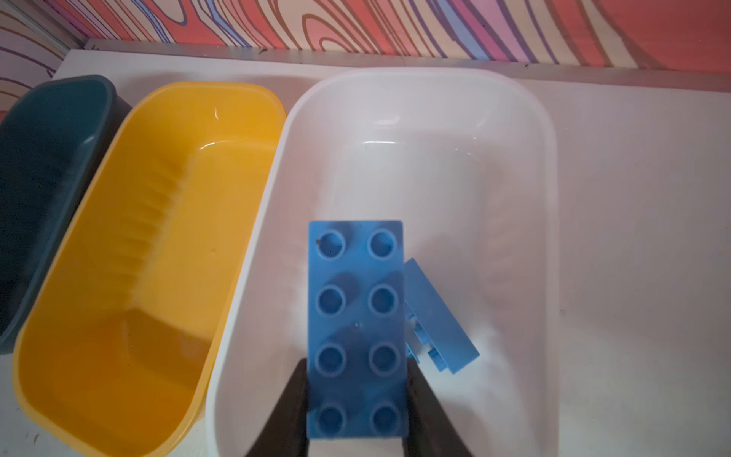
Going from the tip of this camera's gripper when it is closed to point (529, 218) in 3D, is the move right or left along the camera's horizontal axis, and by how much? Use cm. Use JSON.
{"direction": "right", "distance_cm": 10.4}

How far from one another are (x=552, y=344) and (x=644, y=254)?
124mm

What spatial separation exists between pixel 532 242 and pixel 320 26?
29.4 cm

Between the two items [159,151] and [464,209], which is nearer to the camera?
[464,209]

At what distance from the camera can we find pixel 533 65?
243 mm

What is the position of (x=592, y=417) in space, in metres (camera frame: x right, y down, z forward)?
(0.145, 0.107, 0.153)

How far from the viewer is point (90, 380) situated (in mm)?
193

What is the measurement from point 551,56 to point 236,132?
0.31 metres

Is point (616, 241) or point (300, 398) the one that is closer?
point (300, 398)

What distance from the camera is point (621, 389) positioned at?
0.15m

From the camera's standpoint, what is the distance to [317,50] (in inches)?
12.36

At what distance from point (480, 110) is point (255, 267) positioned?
177mm

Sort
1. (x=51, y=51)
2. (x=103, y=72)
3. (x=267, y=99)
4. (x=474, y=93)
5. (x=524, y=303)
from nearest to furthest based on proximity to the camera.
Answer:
(x=524, y=303) → (x=474, y=93) → (x=267, y=99) → (x=103, y=72) → (x=51, y=51)

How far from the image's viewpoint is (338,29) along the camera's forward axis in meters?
0.28

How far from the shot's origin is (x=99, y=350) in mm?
216

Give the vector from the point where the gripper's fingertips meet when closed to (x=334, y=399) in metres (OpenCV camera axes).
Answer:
(-0.004, -0.003, -0.019)

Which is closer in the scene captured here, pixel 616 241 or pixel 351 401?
pixel 351 401

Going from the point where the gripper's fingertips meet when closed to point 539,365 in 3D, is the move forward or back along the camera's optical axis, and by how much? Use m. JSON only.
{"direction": "forward", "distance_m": 0.021}

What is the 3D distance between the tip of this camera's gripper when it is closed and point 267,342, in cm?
9.9

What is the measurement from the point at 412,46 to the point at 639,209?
235 millimetres

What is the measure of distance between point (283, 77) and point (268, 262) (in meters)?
0.22

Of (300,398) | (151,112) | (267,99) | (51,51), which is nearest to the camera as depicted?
(300,398)

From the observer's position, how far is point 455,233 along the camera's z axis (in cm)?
19.6

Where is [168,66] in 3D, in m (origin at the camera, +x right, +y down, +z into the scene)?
(-0.245, -0.204, 0.346)

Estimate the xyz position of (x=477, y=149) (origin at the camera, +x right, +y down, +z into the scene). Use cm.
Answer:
(9.9, -5.6, 19.9)

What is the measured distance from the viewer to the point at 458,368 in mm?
144

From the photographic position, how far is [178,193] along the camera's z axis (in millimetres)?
266
